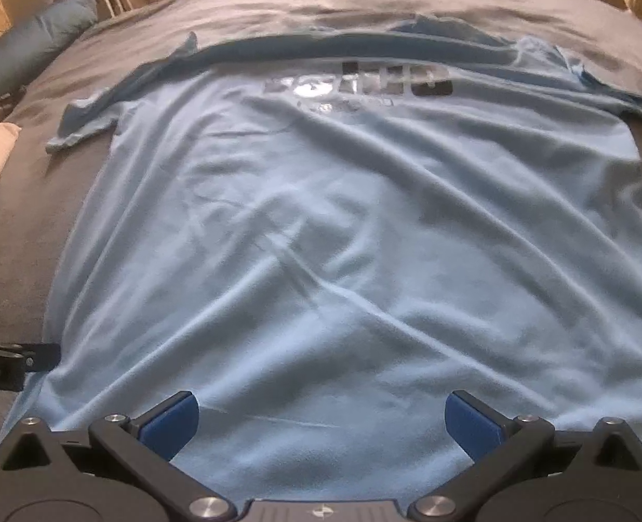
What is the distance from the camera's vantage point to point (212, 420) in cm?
16.6

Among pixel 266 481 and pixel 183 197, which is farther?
pixel 183 197

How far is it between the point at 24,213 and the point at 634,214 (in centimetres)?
51.3

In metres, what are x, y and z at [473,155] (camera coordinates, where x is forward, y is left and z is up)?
(0.241, -0.102, 0.073)

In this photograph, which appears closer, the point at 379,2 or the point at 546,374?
the point at 546,374

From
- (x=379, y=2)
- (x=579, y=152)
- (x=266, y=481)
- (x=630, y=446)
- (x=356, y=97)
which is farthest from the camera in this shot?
(x=379, y=2)

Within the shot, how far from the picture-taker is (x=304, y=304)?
196mm

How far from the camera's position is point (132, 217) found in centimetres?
25.2

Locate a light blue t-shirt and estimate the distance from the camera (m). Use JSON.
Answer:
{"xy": [378, 236], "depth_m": 0.214}

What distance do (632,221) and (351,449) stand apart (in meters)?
0.229

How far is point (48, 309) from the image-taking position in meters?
0.222

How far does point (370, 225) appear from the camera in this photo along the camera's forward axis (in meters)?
0.220

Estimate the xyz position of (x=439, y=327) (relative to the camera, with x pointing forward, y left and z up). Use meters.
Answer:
(0.177, -0.057, -0.031)

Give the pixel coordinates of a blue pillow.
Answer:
(15, 54)

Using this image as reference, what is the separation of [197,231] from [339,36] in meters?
0.256

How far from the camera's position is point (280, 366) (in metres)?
0.177

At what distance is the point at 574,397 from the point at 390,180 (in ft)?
0.538

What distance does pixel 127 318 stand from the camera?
0.205m

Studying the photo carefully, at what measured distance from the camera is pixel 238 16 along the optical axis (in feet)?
1.724
